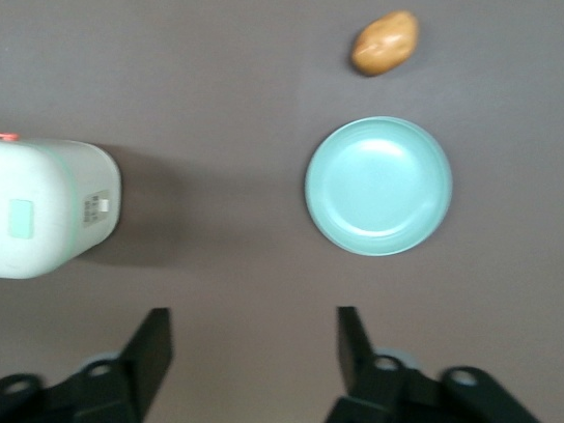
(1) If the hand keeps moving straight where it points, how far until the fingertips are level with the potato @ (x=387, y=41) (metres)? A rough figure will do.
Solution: 0.38 metres
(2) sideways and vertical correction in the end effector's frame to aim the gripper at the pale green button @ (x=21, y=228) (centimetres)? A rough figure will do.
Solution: 28 centimetres to the left and 4 centimetres down
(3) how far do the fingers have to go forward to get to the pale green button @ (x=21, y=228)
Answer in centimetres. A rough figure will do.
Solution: 28 centimetres
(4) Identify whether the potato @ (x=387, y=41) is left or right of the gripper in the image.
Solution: right
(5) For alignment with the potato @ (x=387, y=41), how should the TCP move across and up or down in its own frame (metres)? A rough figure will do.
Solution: 0.14 metres to the right and 0.18 metres up
